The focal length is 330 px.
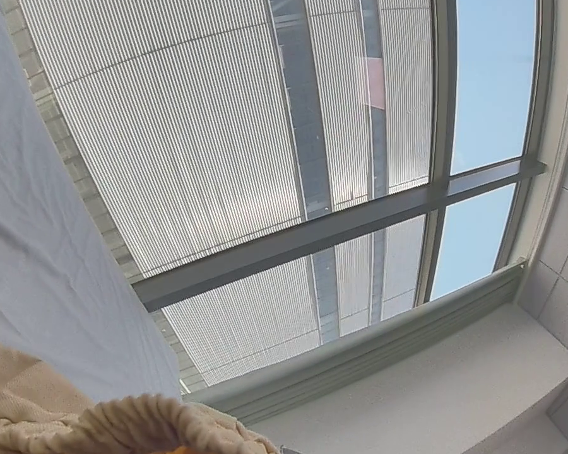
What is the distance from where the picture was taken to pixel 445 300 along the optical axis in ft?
6.813

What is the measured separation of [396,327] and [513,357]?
108.1cm

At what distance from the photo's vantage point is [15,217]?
0.547 metres

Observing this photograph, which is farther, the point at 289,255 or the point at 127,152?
the point at 289,255

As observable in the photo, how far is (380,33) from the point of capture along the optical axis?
1258 mm

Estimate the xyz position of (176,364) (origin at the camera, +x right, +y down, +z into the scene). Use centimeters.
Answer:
(-52.6, 66.3, 144.4)

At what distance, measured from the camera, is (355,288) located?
182.5 centimetres

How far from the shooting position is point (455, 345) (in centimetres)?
220.5

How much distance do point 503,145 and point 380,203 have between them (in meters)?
1.030

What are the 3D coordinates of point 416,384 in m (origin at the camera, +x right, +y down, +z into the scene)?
(0.928, 1.052, 1.992)

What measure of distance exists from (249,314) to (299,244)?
455 millimetres

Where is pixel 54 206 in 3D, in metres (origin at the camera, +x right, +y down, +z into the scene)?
(-0.613, -0.075, 0.767)

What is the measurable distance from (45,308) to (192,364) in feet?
4.055

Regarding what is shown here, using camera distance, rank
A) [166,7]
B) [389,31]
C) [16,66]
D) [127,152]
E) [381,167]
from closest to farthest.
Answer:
[16,66], [166,7], [127,152], [389,31], [381,167]

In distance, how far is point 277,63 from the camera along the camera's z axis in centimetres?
118.4

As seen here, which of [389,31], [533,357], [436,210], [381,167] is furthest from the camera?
[533,357]

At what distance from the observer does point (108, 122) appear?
1.051 m

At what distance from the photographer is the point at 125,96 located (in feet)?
3.393

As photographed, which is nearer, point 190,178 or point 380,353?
point 190,178

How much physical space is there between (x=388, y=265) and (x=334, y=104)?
97.2 centimetres

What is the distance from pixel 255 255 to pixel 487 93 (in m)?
1.580

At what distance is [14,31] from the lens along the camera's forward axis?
774 millimetres

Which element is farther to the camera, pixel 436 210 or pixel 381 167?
pixel 436 210
